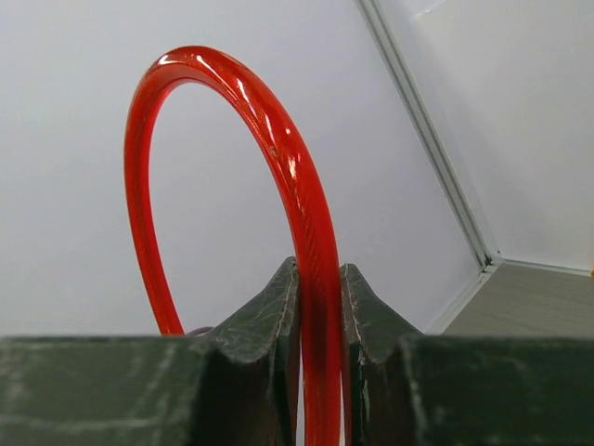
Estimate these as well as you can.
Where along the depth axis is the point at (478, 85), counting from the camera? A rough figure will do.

about 73 centimeters

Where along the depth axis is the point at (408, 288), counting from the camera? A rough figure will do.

about 90 centimeters

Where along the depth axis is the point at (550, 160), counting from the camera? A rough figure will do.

about 70 centimeters

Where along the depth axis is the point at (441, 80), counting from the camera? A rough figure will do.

about 79 centimeters

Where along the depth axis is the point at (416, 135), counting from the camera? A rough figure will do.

about 89 centimeters

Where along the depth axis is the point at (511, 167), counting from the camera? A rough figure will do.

about 78 centimeters

